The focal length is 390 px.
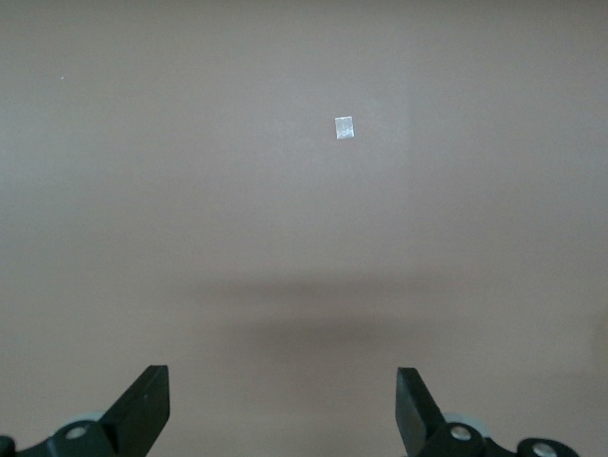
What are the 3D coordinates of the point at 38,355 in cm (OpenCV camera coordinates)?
(-41.5, 19.9, 60.2)

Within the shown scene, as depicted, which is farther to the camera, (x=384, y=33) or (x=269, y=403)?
(x=269, y=403)

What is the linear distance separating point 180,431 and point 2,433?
289 mm

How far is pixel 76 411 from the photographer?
23.85 inches

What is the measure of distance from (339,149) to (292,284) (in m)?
0.207

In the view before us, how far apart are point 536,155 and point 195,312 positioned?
1.774 feet

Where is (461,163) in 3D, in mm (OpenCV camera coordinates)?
(222, -92, 539)

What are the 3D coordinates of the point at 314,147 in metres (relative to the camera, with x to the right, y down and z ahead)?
(0.015, -0.115, 0.548)

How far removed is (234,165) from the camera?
0.557 metres

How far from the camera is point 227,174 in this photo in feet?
1.833

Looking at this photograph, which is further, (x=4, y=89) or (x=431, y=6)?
(x=4, y=89)

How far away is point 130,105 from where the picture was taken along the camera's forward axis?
556 millimetres

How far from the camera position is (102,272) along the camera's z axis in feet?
1.915

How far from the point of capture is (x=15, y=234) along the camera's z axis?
586 mm

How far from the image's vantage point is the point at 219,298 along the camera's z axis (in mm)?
577

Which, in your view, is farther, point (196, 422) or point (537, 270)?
point (196, 422)

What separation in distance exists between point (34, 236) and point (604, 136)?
0.837 meters

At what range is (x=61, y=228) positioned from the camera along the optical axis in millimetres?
581

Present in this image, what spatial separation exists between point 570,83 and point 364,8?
299mm

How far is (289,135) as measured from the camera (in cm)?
54.8

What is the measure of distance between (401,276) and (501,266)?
145 millimetres
